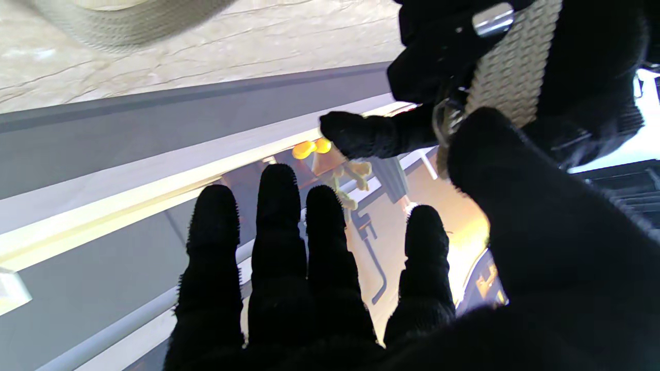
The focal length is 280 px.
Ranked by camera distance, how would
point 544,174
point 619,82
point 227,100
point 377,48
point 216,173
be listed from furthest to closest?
1. point 377,48
2. point 227,100
3. point 216,173
4. point 619,82
5. point 544,174

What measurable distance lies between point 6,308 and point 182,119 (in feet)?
0.863

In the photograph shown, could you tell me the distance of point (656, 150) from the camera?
337.6cm

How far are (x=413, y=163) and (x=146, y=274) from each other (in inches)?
24.40

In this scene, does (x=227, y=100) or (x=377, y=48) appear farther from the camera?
(x=377, y=48)

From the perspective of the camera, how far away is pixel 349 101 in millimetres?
632

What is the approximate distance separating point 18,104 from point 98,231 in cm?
14.4

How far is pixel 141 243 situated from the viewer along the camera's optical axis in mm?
319

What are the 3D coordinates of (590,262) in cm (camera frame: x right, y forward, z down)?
(4.9, 5.2, 1.4)

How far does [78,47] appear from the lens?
9.12 inches

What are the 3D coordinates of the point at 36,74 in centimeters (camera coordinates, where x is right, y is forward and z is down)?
(-25.7, 24.2, -9.8)

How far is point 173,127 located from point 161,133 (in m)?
0.019

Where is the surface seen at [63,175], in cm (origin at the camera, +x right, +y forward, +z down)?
(-28.4, 29.6, -1.0)

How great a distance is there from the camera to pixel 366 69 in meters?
0.714

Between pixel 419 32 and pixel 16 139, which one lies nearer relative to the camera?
pixel 419 32

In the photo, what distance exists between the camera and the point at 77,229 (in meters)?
0.290

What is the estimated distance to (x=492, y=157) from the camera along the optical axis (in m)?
0.071

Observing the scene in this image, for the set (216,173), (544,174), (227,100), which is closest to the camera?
(544,174)

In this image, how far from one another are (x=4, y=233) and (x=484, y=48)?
1.335ft

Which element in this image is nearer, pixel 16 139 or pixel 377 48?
pixel 16 139

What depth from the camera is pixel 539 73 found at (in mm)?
119

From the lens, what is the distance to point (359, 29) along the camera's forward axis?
45.6cm

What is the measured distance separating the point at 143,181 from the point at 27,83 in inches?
5.27
